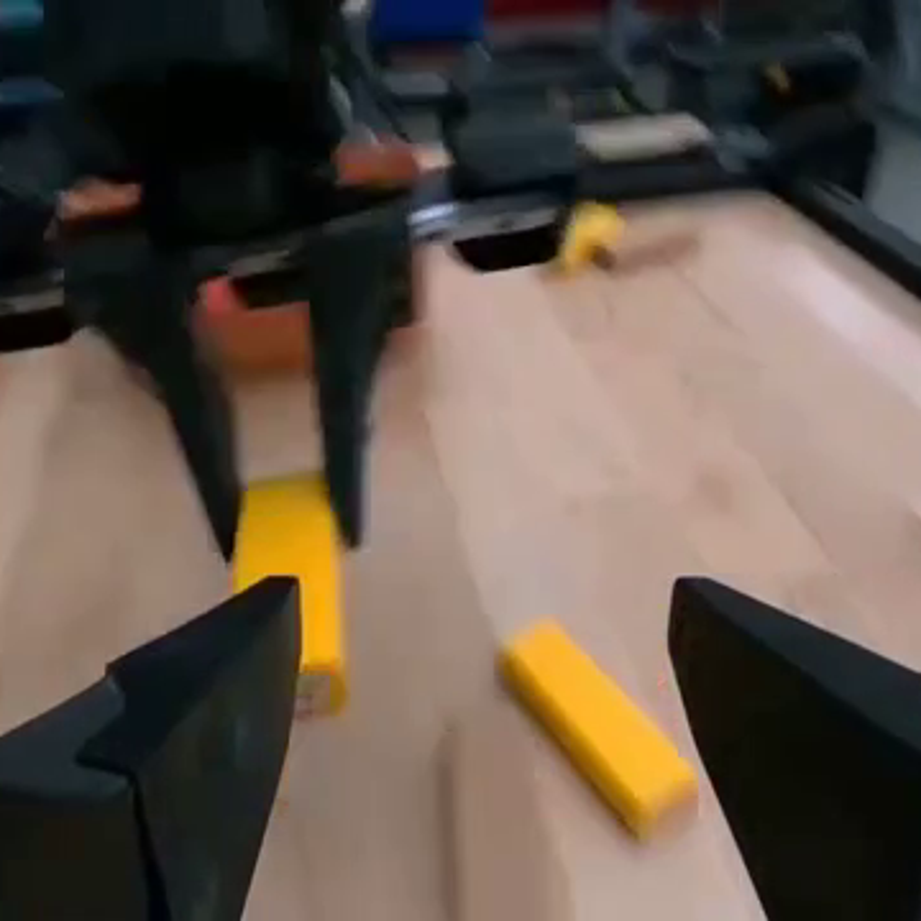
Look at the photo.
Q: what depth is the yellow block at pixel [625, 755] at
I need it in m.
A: approximately 0.250m
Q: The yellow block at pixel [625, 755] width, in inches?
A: approximately 1.0in
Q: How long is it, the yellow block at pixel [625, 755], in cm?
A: approximately 7.3cm
